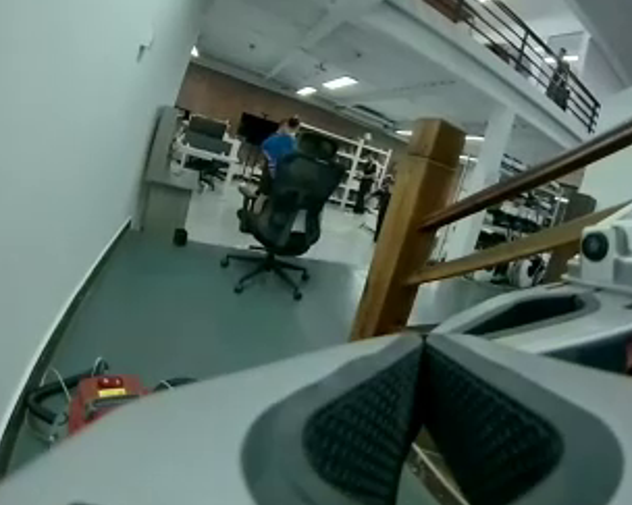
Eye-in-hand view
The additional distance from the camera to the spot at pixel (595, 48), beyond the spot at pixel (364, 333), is 2.01 m.
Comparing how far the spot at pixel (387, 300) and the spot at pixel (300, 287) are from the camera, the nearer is the spot at pixel (387, 300).
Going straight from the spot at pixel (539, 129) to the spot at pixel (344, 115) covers 3.75 m.
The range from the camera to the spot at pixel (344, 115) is 5.88 m.
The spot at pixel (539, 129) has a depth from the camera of 3.40 m.
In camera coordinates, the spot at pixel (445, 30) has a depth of 2.51 m.
